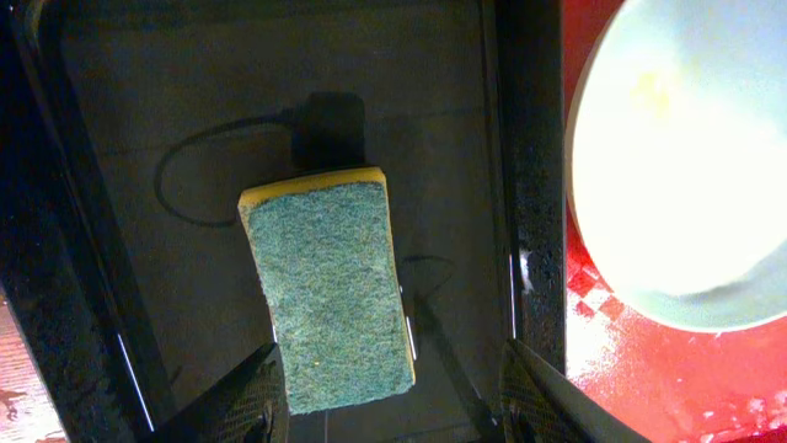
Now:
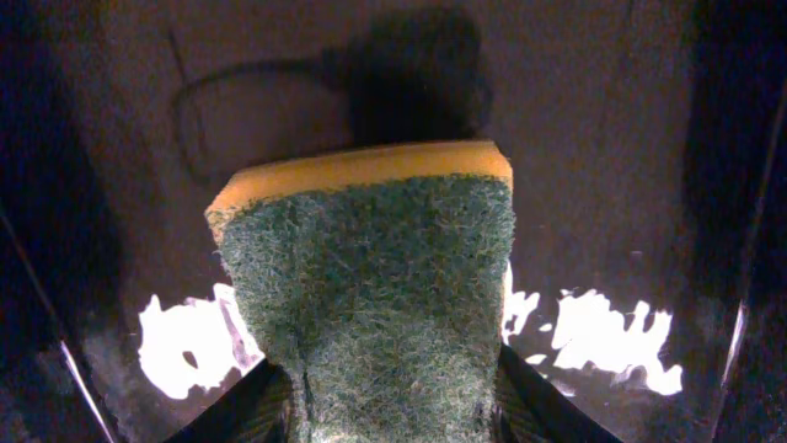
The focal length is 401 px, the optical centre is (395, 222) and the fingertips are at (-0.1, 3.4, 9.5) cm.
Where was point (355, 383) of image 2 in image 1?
[319, 291]
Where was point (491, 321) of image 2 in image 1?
[384, 251]
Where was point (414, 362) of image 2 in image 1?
[348, 278]
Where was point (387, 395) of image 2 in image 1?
[336, 295]
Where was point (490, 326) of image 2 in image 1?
[384, 254]
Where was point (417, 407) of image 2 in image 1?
[353, 303]
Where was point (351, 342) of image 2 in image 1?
[315, 269]
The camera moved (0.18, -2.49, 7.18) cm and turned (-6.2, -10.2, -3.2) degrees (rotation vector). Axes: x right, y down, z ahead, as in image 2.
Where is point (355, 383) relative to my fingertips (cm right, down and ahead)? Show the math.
Match in image 1: (319, 291)
Lens distortion: small
Without the rotation = (319, 291) rotated by (6.2, 10.2, 3.2) degrees = (389, 244)
Shift in y = 244 - 383 = -139 px
Pixels from centre = 244 - 222 = 22 px
Depth = (focal length * move down - pixels from centre * move ahead) / shift = (401 * (-2.49) - 22 * 7.18) / (-139) = (-998.49 - 157.96) / (-139) = -1156.45 / (-139) = 8.3 cm
Right of the camera = (x - centre x) * depth / focal length = (355 - 395) * 8.3 / 401 = -0.8 cm
Down from the camera = (y - centre y) * depth / focal length = (383 - 222) * 8.3 / 401 = 3.3 cm
From the fingertips = (right, down, depth) - fingertips = (-0.8, 3.3, 8.3) - (-0.1, 3.4, 9.5) = (-0.7, -0.1, -1.2) cm
Between the fingers? yes
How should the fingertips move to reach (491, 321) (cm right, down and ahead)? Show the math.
Match in image 1: (384, 251)
Lens distortion: small
Without the rotation = (384, 251) rotated by (6.2, 10.2, 3.2) degrees = (455, 209)
Shift in y = 209 - 321 = -112 px
Pixels from centre = 209 - 222 = -13 px
Depth = (focal length * move down - pixels from centre * move ahead) / shift = (401 * (-2.49) - (-13) * 7.18) / (-112) = (-998.49 - (-93.34)) / (-112) = -905.15 / (-112) = 8.1 cm
Right of the camera = (x - centre x) * depth / focal length = (491 - 395) * 8.1 / 401 = 1.9 cm
Down from the camera = (y - centre y) * depth / focal length = (321 - 222) * 8.1 / 401 = 2.0 cm
From the fingertips = (right, down, depth) - fingertips = (1.9, 2.0, 8.1) - (-0.1, 3.4, 9.5) = (2.0, -1.4, -1.4) cm
Between the fingers? no
